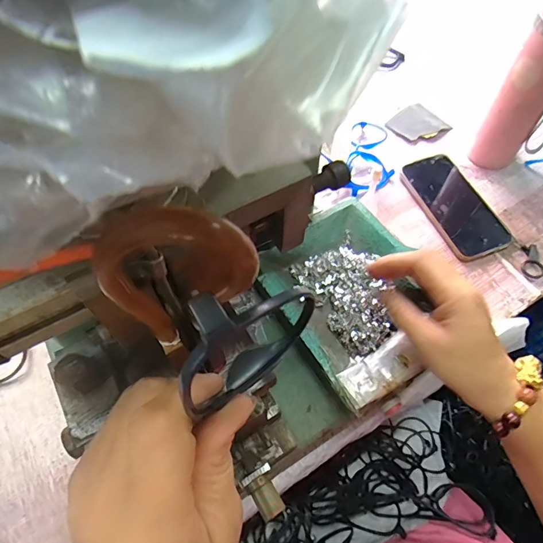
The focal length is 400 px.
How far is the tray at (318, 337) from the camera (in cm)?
39.0
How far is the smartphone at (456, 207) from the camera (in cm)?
51.8
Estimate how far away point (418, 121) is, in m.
0.595
